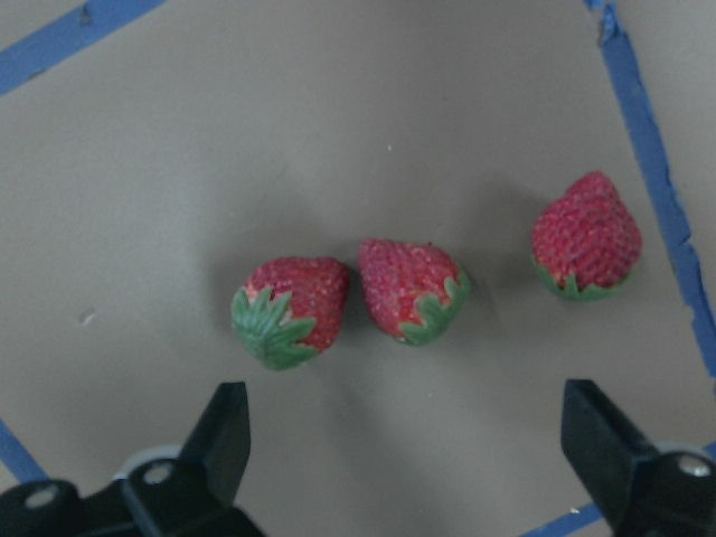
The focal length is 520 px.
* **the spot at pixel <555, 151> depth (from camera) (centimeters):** 16.9
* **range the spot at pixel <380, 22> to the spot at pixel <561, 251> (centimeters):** 8.6
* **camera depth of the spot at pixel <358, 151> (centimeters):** 16.3
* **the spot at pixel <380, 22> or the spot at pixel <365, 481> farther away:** spot at pixel <365, 481>
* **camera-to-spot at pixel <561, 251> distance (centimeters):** 15.5
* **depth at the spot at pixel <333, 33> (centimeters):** 15.3
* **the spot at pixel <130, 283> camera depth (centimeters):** 16.6
